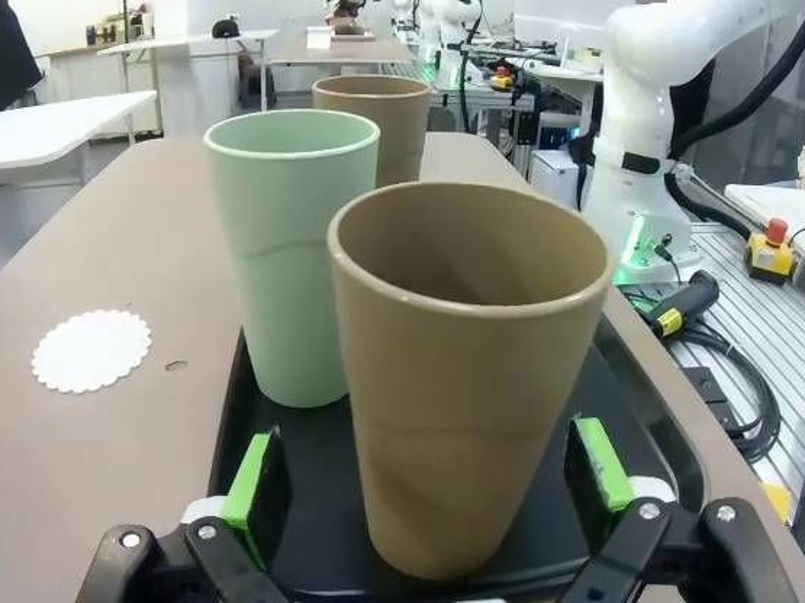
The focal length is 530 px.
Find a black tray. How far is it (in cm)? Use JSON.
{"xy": [328, 558], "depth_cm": 21.5}
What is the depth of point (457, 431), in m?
0.14
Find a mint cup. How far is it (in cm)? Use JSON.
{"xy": [286, 167], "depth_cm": 21.6}
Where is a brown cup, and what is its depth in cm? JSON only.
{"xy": [473, 284], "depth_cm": 20.6}
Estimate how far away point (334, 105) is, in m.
0.34
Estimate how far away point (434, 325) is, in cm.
12.4
